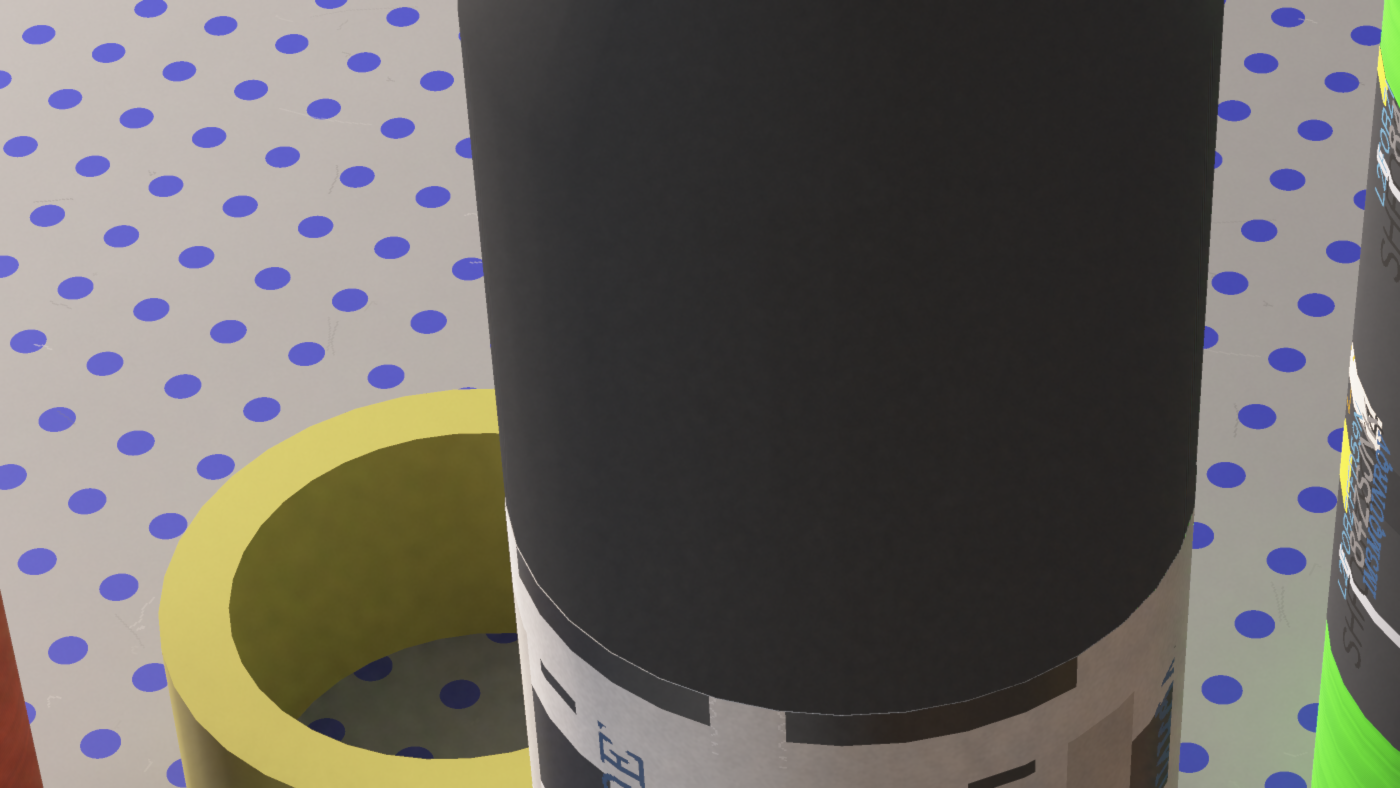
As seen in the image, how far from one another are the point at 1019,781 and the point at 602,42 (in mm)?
116

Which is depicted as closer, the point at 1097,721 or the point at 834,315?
the point at 834,315

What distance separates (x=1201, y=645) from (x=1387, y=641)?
0.087 metres

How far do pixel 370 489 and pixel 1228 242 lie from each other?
0.196m

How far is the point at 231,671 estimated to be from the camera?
62.9cm

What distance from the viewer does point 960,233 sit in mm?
422

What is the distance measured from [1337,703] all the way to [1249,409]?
11.4cm

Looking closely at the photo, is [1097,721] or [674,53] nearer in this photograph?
[674,53]

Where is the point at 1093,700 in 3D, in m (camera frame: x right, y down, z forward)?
(0.048, 0.038, 0.483)

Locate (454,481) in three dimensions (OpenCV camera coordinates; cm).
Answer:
(-4.2, 1.5, 67.7)

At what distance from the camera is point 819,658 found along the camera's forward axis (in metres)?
0.463

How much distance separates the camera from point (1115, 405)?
17.82 inches

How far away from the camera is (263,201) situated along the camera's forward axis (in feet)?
2.615

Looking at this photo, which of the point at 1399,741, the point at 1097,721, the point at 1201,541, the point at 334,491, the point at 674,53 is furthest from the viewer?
the point at 1201,541

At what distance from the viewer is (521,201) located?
443mm

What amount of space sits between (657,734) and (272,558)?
192 millimetres

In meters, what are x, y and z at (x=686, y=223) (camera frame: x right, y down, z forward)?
(-0.001, -0.018, 0.424)

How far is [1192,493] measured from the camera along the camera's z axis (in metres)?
0.490

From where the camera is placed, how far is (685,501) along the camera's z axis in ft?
1.484

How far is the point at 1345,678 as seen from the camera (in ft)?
2.058

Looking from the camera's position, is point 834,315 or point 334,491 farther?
point 334,491

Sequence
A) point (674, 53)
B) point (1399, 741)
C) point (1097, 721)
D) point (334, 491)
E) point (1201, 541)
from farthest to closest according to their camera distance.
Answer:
1. point (1201, 541)
2. point (334, 491)
3. point (1399, 741)
4. point (1097, 721)
5. point (674, 53)
